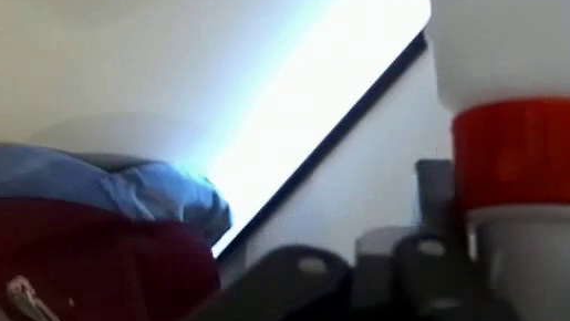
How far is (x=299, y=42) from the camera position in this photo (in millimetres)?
686

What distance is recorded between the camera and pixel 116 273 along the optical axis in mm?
722

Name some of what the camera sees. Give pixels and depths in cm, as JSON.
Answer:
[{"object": "cap", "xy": [84, 266], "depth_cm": 72.1}]

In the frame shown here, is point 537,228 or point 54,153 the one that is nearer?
point 537,228

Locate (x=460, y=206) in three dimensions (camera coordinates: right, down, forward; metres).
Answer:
(0.032, 0.008, 0.144)

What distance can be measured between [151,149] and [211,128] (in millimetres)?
59

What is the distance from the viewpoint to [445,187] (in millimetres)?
150

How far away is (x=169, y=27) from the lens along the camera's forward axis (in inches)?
25.15

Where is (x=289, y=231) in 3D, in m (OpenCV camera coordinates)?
(0.006, 0.068, 0.792)

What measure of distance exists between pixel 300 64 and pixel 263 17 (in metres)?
0.076

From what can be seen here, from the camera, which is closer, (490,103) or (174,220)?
(490,103)

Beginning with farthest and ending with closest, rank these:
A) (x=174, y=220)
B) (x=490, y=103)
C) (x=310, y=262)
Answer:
(x=174, y=220) > (x=490, y=103) > (x=310, y=262)

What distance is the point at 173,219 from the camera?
76.0 centimetres

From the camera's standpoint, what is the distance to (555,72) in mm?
141

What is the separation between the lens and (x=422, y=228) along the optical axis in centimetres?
13.2

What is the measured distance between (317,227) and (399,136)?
13.9 centimetres

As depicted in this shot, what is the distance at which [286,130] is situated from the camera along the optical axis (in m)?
0.777

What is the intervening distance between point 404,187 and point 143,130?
24.7cm
